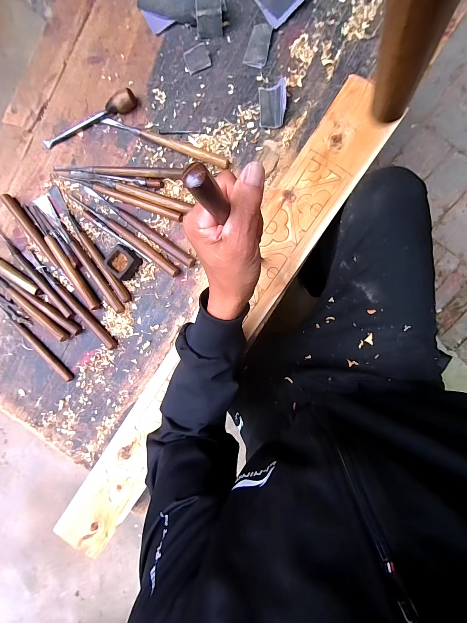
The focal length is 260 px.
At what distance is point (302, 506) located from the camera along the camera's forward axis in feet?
0.695

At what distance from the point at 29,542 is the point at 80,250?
1.404 meters

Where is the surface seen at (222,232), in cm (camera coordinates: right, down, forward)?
(-0.9, -6.7, 22.5)

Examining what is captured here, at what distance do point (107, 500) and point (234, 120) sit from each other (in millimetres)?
709

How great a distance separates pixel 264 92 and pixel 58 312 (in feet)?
1.719

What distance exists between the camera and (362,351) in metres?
0.447

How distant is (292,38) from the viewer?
42.0 cm

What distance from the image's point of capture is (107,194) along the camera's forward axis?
1.556ft

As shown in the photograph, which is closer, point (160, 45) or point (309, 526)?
point (309, 526)

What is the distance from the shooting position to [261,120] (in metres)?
0.426

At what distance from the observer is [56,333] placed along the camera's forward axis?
50.1 cm

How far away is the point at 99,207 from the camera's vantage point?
0.480 meters

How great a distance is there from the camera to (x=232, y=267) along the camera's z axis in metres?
0.236

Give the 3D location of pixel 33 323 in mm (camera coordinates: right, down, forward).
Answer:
(-391, 24, 519)

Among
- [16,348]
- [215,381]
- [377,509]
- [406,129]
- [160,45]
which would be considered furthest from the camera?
[406,129]

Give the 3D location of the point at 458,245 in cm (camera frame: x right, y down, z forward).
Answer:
(70.2, -20.5, 82.3)

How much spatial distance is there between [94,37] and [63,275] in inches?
16.59

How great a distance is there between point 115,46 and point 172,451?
0.663 m

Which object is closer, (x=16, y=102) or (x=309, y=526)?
(x=309, y=526)

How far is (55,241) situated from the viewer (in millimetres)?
490

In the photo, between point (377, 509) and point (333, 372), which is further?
point (333, 372)

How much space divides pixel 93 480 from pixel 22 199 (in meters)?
0.540

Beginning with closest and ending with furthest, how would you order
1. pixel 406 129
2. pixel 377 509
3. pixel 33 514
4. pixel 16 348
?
pixel 377 509
pixel 16 348
pixel 406 129
pixel 33 514
